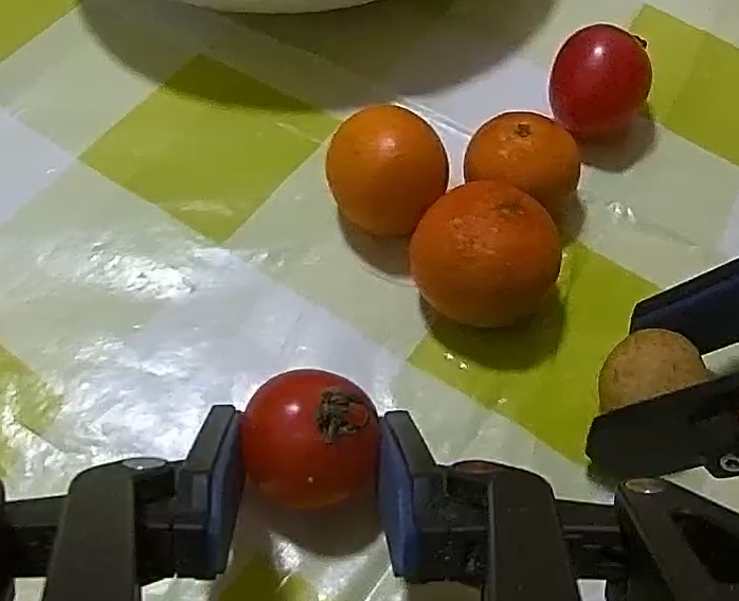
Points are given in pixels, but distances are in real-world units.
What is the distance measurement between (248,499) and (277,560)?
0.015 metres

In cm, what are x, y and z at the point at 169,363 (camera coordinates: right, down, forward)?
(-4.7, 1.5, 18.1)

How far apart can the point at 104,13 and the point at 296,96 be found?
8.3 centimetres

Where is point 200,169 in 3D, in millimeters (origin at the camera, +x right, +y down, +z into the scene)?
(-47, -36, 214)

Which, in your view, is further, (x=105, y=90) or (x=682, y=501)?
(x=105, y=90)

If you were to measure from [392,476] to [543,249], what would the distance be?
67 millimetres

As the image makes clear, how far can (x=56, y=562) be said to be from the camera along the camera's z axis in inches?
3.15

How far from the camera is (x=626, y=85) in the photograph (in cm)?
20.8

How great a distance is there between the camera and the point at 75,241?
19.9 centimetres

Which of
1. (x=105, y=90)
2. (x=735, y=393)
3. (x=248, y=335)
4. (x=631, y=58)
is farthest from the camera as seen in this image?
(x=105, y=90)

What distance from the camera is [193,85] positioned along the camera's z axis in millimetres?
231

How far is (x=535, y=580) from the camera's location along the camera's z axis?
0.080 metres

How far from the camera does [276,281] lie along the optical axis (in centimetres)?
19.5

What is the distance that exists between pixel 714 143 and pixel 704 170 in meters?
0.013

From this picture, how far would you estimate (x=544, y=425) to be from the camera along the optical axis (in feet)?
0.576

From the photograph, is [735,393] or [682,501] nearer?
[682,501]

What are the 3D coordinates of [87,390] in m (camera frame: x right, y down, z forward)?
(-0.066, 0.022, 0.176)

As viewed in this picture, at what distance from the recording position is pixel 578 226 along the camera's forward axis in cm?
20.6

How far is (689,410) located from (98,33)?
21.6cm

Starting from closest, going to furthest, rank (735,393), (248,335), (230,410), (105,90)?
(735,393), (230,410), (248,335), (105,90)

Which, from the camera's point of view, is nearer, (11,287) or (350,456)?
(350,456)

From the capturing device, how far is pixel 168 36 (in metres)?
0.244
